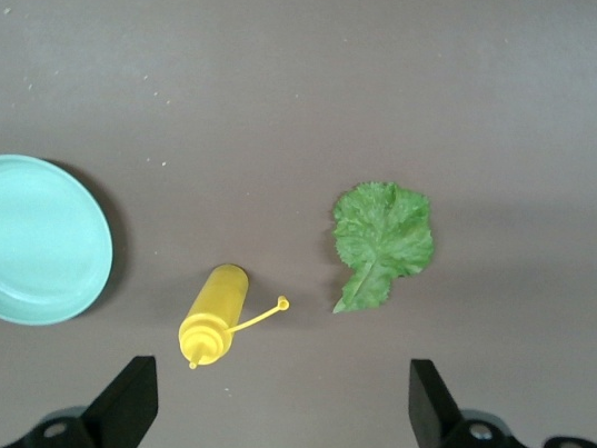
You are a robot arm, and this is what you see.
### Estimate the camera's range to point <574, 26>. (Unit: metres) Reply in plain English.
I'd estimate 0.436 m.

### Estimate the camera's range to point <106, 412>. (Unit: metres) Reply in plain English.
I'd estimate 0.117 m.

### Estimate the camera's range to point <89, 108>. (Unit: metres) Reply in plain English.
I'd estimate 0.481 m.

### Estimate the camera's range to point <17, 324>. (Unit: metres) Reply in plain English.
I'd estimate 0.551 m.

### Estimate the camera's range to point <496, 357>. (Unit: metres) Reply in plain English.
I'd estimate 0.534 m.

